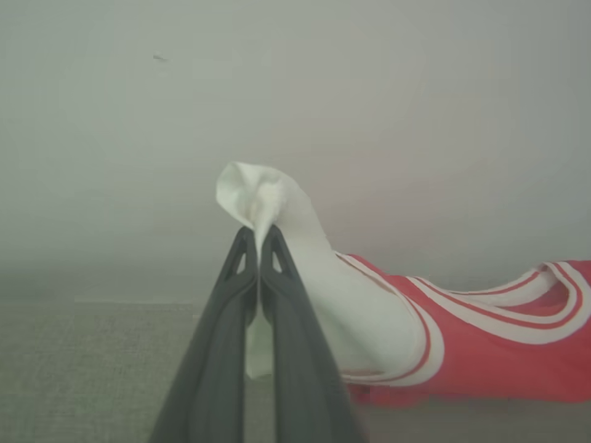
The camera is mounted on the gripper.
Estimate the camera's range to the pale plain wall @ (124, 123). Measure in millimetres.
270
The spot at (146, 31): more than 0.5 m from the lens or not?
nope
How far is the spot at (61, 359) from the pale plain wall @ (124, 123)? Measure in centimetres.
20.5
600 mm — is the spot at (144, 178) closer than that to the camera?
yep
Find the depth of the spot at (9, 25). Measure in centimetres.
20.9
